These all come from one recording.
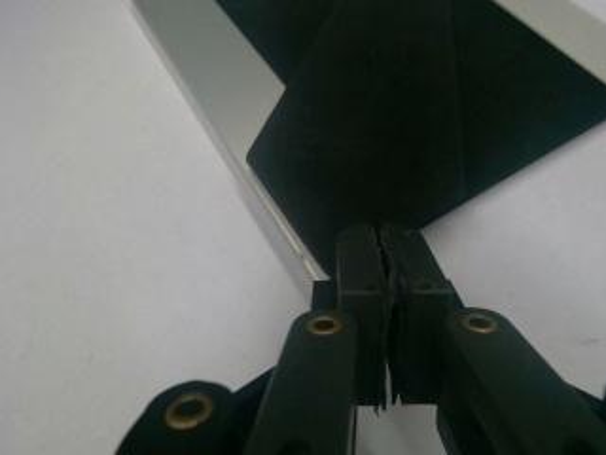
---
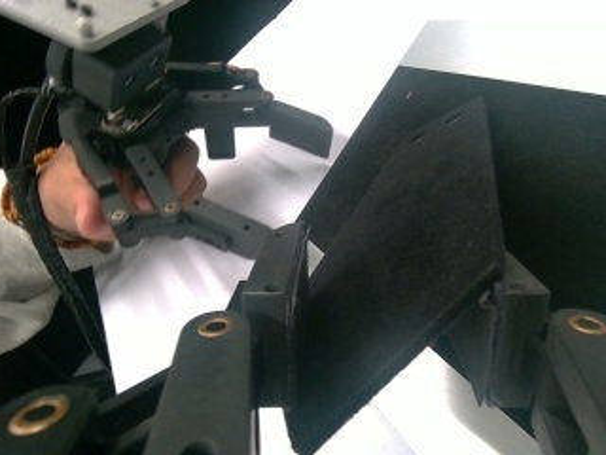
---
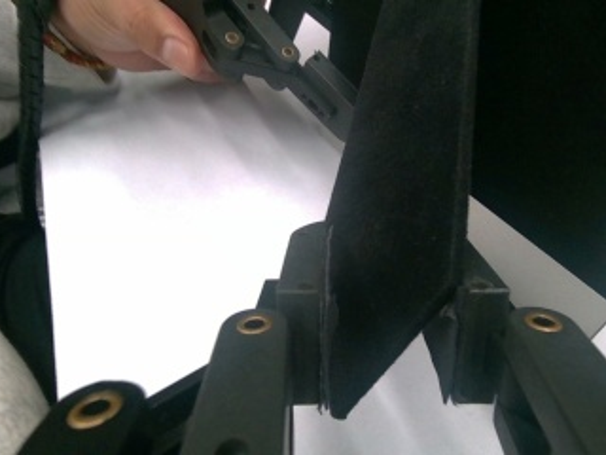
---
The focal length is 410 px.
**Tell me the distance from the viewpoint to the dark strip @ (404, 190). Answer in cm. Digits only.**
7.7

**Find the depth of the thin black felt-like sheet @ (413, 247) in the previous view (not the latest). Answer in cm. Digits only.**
8.9

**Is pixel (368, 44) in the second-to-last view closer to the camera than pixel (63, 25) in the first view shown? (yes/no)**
no

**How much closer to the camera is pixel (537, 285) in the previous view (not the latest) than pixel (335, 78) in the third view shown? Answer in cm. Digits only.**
11.0

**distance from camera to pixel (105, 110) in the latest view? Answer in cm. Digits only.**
28.0

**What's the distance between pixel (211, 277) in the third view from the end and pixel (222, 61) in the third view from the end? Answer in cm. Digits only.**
9.2

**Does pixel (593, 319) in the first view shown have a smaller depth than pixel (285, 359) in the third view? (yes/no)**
no

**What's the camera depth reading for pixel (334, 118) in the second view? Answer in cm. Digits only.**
28.8

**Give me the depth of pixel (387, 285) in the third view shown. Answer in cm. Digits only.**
7.6

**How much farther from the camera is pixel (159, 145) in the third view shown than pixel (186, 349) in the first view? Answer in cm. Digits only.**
13.6

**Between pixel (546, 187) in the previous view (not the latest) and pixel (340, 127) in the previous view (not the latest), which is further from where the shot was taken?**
pixel (340, 127) in the previous view (not the latest)

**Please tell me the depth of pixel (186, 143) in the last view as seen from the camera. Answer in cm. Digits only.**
24.3

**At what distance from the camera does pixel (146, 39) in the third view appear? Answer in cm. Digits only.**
19.0

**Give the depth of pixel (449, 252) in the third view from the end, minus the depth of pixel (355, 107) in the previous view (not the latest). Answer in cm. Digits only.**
-16.3

